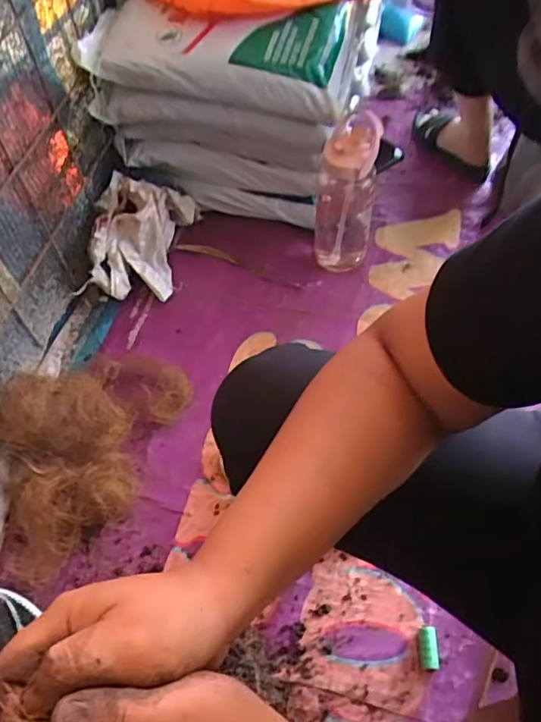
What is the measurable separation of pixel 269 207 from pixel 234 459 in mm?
828

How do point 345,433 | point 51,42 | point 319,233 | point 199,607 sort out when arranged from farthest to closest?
point 319,233, point 51,42, point 345,433, point 199,607

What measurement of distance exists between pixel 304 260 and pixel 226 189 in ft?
0.734

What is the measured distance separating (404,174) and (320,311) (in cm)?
42.8

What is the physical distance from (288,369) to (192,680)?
0.909 feet

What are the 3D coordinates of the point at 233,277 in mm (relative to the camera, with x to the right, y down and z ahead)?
(-75, -170, 1146)

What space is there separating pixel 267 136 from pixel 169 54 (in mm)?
218

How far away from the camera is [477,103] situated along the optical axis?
1297 millimetres

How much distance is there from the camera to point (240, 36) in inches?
38.63

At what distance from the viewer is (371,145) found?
929 mm

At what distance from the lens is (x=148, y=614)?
0.260m

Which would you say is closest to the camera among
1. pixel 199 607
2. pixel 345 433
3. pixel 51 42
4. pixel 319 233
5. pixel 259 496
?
pixel 199 607

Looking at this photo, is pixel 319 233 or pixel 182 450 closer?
pixel 182 450

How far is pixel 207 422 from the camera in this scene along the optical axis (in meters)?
0.992

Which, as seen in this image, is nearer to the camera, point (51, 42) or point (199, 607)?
point (199, 607)

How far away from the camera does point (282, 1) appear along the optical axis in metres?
1.062

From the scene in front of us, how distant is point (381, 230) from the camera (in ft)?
4.021

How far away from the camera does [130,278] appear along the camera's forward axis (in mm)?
1110

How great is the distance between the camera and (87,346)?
1093mm

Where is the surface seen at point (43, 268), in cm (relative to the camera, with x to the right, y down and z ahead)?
(-41.6, -17.0, 102.6)

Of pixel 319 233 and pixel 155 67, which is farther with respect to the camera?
pixel 319 233

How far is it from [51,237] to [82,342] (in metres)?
0.206

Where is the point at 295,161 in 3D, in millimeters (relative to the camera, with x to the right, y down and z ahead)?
(49, -384, 1078)
